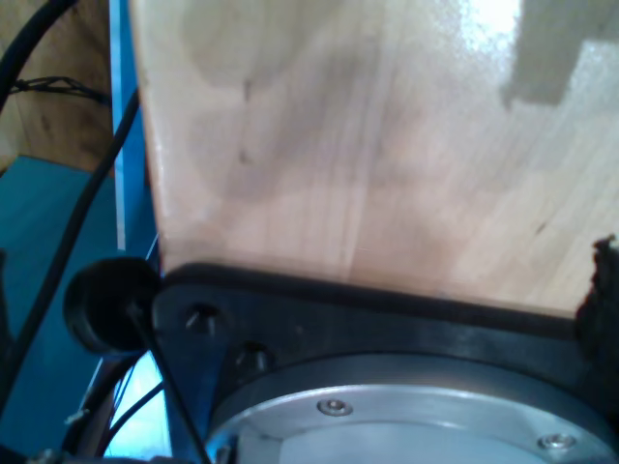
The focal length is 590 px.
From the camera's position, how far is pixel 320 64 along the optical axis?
0.313 ft

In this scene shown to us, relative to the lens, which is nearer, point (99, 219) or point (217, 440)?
point (217, 440)

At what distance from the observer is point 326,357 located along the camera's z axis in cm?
13.9

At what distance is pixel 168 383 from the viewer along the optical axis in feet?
0.471

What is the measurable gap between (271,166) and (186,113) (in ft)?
0.060

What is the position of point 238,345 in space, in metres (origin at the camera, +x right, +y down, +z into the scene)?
(-0.017, 0.027, 0.145)

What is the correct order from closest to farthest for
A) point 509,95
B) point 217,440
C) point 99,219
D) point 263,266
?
point 509,95 → point 263,266 → point 217,440 → point 99,219

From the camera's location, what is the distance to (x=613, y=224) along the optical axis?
11.2 centimetres

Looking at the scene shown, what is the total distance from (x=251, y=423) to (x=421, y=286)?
57 mm

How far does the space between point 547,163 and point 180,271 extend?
8.0 centimetres

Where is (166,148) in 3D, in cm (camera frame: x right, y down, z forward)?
(-2.6, -1.6, 11.0)

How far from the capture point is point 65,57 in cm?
106.9

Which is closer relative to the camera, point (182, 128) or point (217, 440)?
point (182, 128)

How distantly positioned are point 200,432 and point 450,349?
0.072 m

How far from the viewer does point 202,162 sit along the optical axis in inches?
4.41

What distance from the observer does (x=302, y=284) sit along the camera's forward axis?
0.133m

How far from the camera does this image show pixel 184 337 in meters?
0.145
